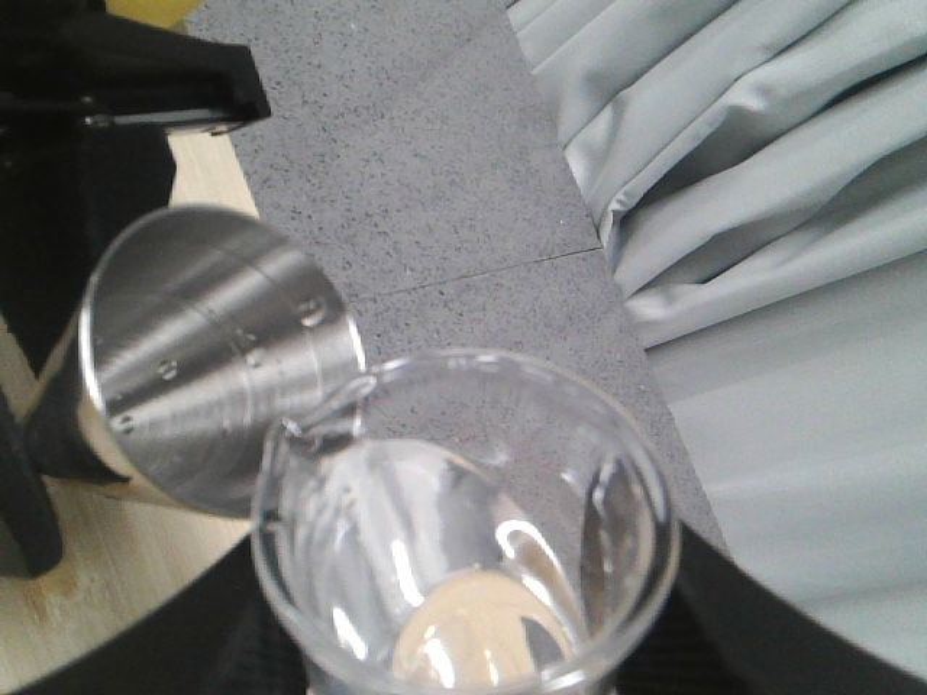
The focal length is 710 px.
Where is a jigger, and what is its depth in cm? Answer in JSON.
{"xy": [210, 329], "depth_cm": 11.2}
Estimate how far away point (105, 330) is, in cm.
9.7
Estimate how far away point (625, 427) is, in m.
0.100
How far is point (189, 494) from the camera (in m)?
0.101
